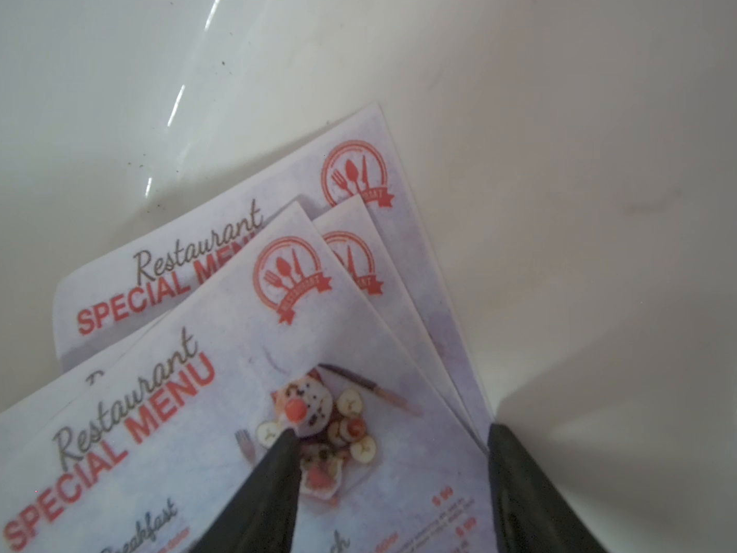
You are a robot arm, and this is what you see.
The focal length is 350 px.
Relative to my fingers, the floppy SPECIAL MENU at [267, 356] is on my left.
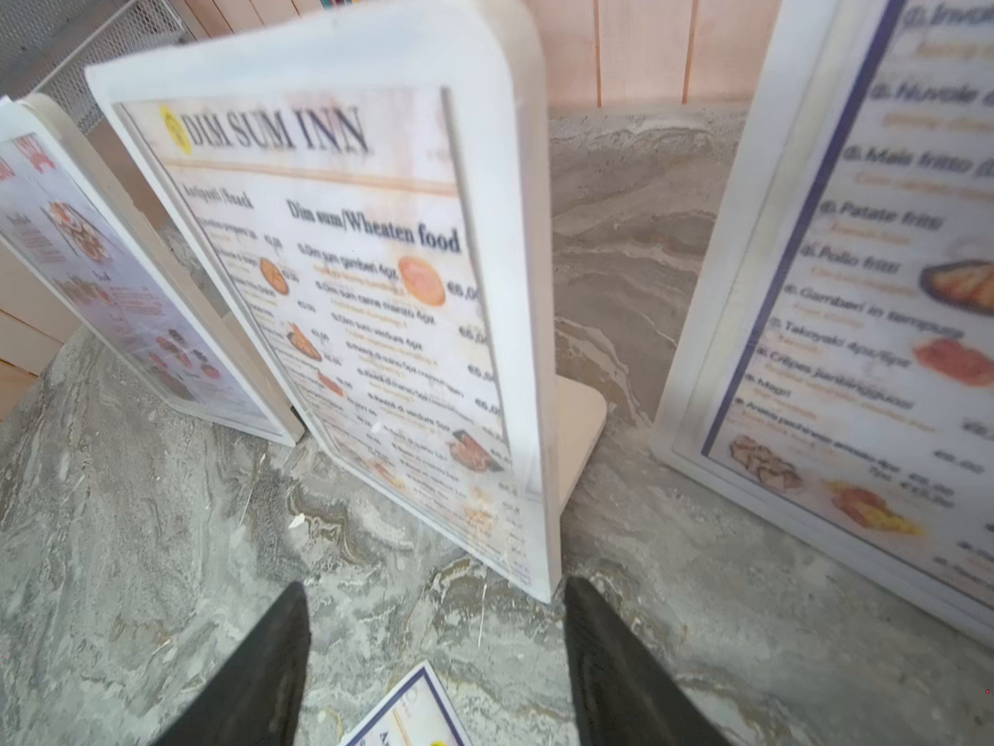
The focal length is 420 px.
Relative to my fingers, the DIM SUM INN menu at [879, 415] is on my right.
